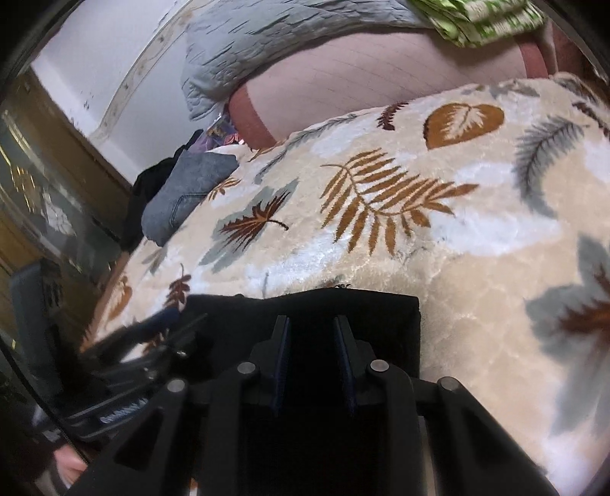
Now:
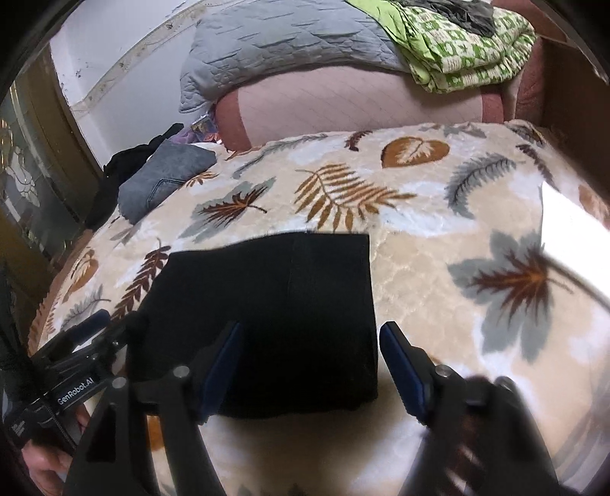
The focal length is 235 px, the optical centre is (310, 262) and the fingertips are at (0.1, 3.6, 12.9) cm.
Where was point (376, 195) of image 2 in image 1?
[424, 193]
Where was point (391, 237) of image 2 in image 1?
[448, 266]
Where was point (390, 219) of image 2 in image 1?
[446, 234]
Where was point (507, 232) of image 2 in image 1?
[594, 236]
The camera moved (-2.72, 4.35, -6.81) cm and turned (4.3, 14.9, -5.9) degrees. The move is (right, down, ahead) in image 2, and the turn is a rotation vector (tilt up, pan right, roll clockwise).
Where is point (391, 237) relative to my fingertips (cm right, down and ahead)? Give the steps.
In image 1: (448, 266)
Lens distortion: large, but it has little effect on this depth
With the camera's turn undone = (448, 266) rotated by (-4.3, -14.9, 5.9) degrees = (374, 292)
Disparity in y = 292 - 237 = 55 px
Pixels from centre = 292 - 262 = 30 px
Depth = (focal length · move down - pixels from centre · move ahead) / disparity = (235 · 4.35 - 30 · (-6.81)) / 55 = (1022.25 - (-204.3)) / 55 = 1226.55 / 55 = 22.3 cm
Right of the camera ≈ 8.0 cm
Down from the camera ≈ -2.4 cm
From the fingertips = (right, down, depth) - fingertips = (8.0, -2.4, 22.3) - (0.1, 3.6, 12.9) = (7.9, -6.0, 9.4) cm
Between the fingers? no
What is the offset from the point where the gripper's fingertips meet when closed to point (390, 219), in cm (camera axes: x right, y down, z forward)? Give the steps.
In image 1: (446, 234)
Lens distortion: large, but it has little effect on this depth
With the camera's turn undone = (446, 234) rotated by (-4.3, -14.9, 5.9) degrees = (374, 263)
Disparity in y = 263 - 219 = 44 px
Pixels from centre = 263 - 262 = 1 px
Depth = (focal length · move down - pixels from centre · move ahead) / disparity = (235 · 4.35 - 1 · (-6.81)) / 44 = (1022.25 - (-6.81)) / 44 = 1029.06 / 44 = 23.4 cm
Right of the camera ≈ 8.4 cm
Down from the camera ≈ -4.5 cm
From the fingertips = (right, down, depth) - fingertips = (8.4, -4.5, 23.4) - (0.1, 3.6, 12.9) = (8.3, -8.1, 10.5) cm
Between the fingers? no
